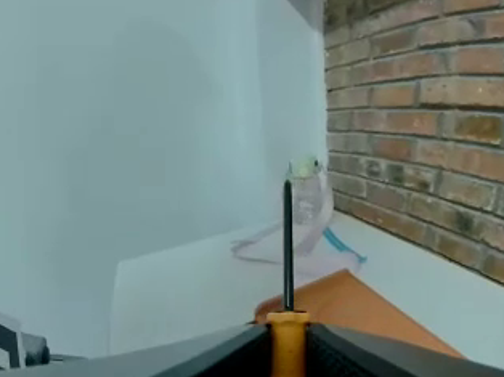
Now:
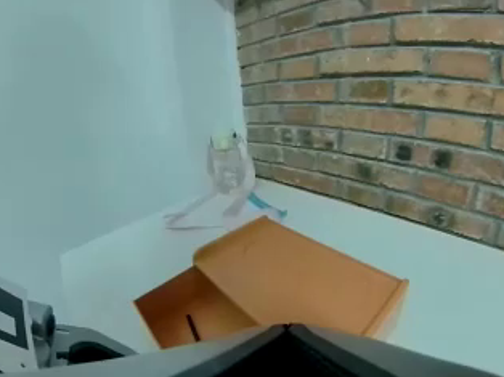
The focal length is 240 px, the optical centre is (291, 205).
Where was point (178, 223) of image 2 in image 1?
[245, 252]
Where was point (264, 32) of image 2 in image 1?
[355, 54]
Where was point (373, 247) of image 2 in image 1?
[466, 321]
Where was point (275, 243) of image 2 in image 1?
[354, 304]
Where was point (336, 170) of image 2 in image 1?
[428, 216]
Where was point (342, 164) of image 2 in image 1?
[437, 210]
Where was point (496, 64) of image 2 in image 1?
out of view
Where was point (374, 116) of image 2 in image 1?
[483, 158]
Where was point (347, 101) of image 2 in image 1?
[451, 138]
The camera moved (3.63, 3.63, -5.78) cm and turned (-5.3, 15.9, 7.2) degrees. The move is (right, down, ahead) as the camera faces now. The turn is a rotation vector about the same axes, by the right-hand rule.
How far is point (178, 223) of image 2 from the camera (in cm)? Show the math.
Same point in image 1: (245, 252)
Lens distortion: too large to triangulate
Estimated depth ≈ 54.2 cm
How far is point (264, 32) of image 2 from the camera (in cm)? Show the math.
Same point in image 1: (355, 54)
Lens distortion: too large to triangulate
Estimated depth ≈ 56.9 cm
